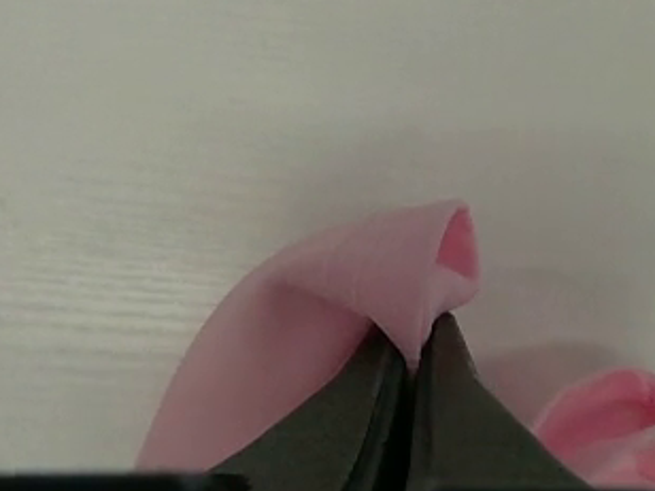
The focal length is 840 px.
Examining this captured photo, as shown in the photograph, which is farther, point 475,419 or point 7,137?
point 7,137

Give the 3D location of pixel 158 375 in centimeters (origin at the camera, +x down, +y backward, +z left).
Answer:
(3.2, -21.4, 4.1)

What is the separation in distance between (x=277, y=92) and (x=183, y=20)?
29 mm

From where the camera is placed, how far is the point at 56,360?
0.21 metres

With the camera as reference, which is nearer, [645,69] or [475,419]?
[475,419]

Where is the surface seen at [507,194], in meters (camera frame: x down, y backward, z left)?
(-0.013, -0.217, -0.048)

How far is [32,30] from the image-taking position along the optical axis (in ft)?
0.71

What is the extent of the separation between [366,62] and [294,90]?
0.02 meters

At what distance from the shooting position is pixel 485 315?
8.48 inches

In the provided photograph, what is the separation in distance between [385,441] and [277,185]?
0.440 ft

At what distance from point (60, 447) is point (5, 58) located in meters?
0.10

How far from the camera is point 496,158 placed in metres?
0.22

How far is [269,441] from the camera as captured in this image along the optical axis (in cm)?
8.9

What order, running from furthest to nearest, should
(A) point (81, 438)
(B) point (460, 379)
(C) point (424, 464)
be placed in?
(A) point (81, 438)
(B) point (460, 379)
(C) point (424, 464)

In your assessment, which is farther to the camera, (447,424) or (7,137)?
(7,137)

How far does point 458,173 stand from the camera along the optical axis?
217 millimetres

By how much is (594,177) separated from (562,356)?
4.9cm

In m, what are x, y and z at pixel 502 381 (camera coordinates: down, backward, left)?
(0.035, -0.215, -0.046)

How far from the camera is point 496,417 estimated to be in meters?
0.09

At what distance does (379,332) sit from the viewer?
13.0 centimetres

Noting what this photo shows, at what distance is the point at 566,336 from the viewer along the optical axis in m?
0.21

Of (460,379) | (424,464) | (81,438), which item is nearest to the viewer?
(424,464)

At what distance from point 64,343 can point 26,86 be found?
0.06 meters
